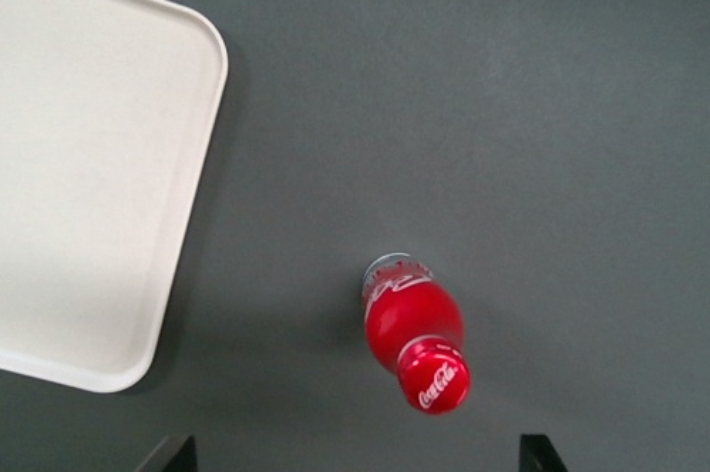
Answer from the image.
> Where does the tray at x=53, y=157 sit relative to the end effector, in its frame, along all three axes? Roughly is fine.
Left: 21 centimetres, up: 9 centimetres, forward: 21 centimetres
> Relative to the gripper, is the bottle at x=416, y=336 on the left?
No
> Along the approach axis only, how far from the fingertips to the bottle at x=416, y=336? Roughly is fine.
7 centimetres
